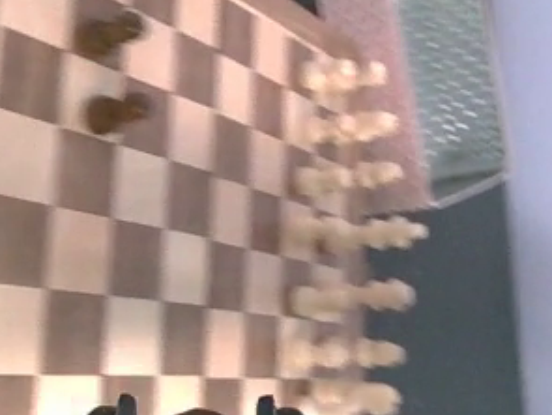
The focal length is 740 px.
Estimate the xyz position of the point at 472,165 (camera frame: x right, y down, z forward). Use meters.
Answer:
(0.160, -0.035, 0.625)

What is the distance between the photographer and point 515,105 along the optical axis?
31.71 inches

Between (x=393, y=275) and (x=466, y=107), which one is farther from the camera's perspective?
(x=466, y=107)

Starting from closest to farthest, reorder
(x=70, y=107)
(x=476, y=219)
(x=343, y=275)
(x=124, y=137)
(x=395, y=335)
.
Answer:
(x=70, y=107)
(x=124, y=137)
(x=343, y=275)
(x=395, y=335)
(x=476, y=219)

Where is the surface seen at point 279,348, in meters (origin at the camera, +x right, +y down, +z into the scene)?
(0.001, 0.071, 0.372)

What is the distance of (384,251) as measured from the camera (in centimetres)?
52.6

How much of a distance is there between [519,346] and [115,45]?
56.7 cm

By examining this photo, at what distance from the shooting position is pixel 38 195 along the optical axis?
0.261m

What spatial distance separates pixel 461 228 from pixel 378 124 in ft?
0.850

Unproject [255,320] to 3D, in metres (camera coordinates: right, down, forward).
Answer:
(-0.011, 0.055, 0.358)

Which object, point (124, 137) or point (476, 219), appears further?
point (476, 219)

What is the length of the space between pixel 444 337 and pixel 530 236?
24.5 cm

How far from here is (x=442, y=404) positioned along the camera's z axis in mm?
580

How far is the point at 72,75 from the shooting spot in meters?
0.278

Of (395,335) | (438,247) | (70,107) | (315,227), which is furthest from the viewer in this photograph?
(438,247)

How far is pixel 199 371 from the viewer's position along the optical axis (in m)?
0.322

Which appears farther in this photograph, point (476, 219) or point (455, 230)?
point (476, 219)

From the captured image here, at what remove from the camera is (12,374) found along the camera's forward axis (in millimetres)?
244

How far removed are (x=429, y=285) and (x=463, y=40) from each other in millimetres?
202

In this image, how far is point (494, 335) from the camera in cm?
68.3

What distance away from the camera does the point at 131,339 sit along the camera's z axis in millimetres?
291

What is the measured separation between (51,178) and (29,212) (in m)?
0.017

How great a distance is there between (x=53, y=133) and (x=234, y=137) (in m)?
0.110
